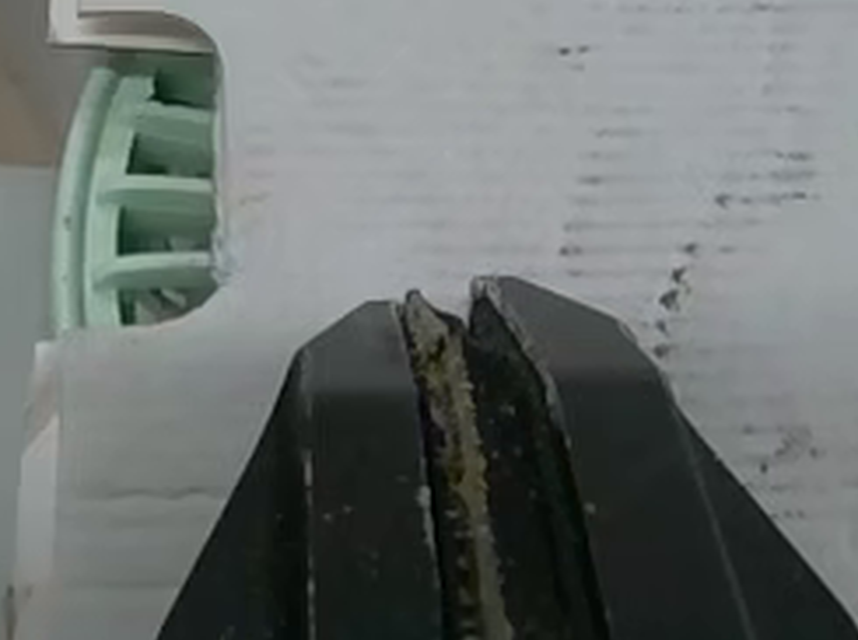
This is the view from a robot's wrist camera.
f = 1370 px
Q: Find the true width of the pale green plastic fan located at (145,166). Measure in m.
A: I'd estimate 0.013 m.
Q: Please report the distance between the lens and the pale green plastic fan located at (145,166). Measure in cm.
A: Around 11.8 cm.
